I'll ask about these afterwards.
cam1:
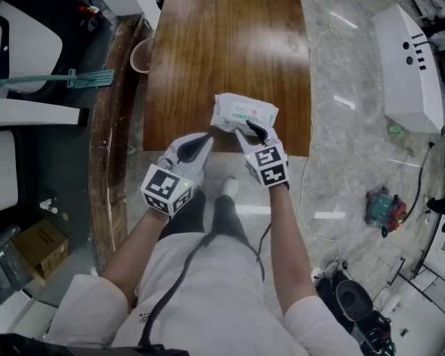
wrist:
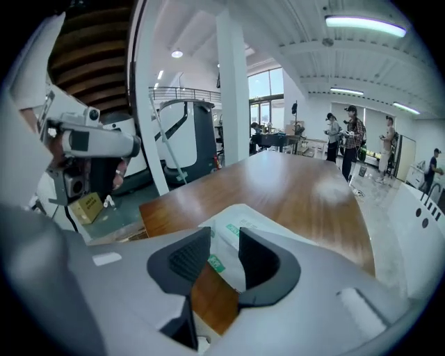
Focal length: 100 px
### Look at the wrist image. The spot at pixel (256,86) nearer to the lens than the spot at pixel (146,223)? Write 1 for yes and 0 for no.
0

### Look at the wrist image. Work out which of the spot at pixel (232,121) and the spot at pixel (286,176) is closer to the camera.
the spot at pixel (286,176)

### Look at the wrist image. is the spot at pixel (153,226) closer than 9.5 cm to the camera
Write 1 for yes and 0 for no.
0

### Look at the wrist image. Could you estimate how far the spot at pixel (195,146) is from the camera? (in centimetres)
Roughly 125.4 cm.

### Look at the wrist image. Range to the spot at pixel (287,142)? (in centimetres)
133.8 cm from the camera.

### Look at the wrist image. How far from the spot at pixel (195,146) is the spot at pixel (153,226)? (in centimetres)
That's roughly 116.8 cm.

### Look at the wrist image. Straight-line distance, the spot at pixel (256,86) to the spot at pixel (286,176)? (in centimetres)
It comes to 750.5 cm.

